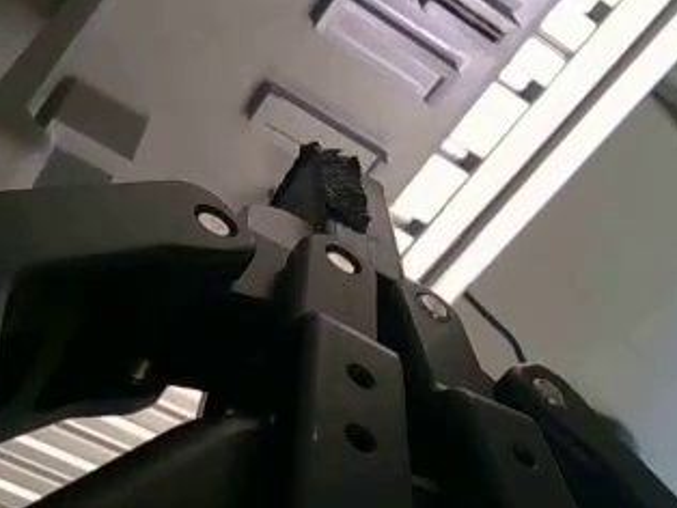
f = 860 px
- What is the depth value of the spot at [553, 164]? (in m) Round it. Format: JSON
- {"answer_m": 0.37}
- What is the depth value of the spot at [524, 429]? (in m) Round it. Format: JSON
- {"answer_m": 0.10}
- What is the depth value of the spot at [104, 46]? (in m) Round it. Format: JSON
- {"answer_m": 0.33}
